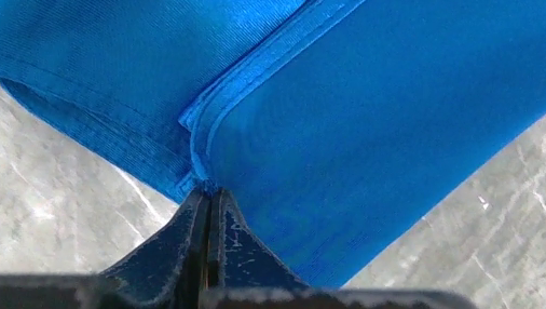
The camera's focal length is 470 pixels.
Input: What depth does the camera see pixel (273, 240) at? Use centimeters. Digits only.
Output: 16.0
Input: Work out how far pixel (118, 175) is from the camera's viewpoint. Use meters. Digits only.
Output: 0.153
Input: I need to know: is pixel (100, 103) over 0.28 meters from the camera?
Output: No
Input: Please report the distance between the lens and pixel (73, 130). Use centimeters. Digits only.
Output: 13.9
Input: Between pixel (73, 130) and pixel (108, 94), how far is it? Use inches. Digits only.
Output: 0.7
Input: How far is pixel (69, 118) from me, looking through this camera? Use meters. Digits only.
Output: 0.137
